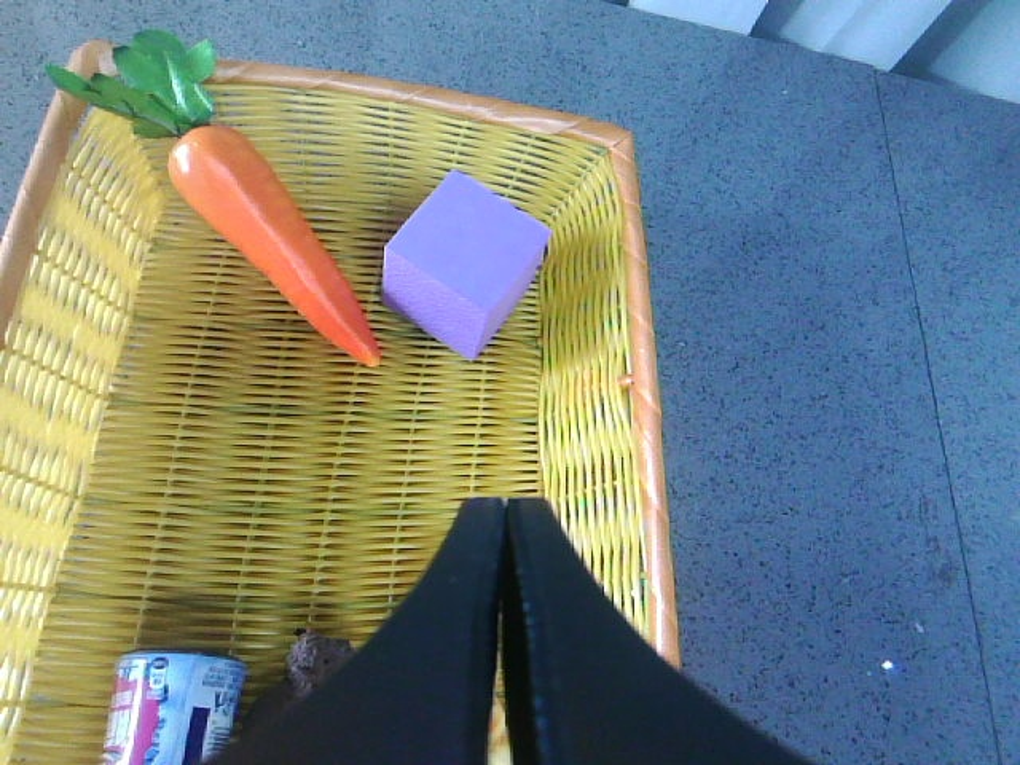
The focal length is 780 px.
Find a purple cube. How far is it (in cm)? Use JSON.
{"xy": [462, 262], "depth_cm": 37.2}
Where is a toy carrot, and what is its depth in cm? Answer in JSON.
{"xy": [217, 168], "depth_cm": 36.5}
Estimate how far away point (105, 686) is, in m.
0.323
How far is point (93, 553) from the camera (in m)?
0.343
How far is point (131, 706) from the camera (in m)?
0.286
